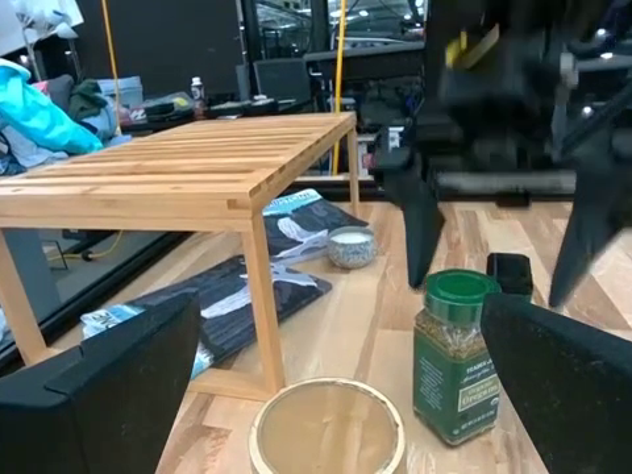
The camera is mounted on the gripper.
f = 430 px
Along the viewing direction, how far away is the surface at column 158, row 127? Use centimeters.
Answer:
Maybe 212.5 centimeters.
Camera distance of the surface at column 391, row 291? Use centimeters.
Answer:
About 46.7 centimeters.
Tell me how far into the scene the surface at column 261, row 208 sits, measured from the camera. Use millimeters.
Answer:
The camera is 279 millimeters from the surface at column 261, row 208.
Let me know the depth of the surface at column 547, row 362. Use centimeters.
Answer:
Close to 8.3 centimeters.
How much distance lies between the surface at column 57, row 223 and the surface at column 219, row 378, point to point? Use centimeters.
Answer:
Just about 17.3 centimeters.
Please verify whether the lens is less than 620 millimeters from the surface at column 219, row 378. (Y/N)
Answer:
Y.
